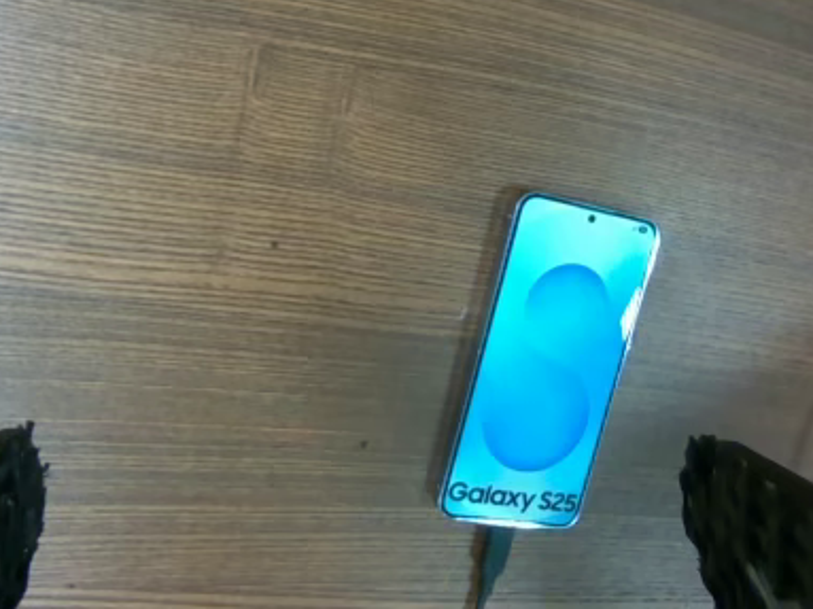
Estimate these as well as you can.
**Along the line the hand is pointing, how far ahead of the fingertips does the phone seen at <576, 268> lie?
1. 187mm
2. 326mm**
1

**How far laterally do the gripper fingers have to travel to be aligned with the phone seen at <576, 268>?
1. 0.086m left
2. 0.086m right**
2

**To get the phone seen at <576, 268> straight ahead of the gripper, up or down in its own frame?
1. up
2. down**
2

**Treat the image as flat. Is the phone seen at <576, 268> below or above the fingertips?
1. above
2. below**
1

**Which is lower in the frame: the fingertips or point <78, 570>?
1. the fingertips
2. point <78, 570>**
2

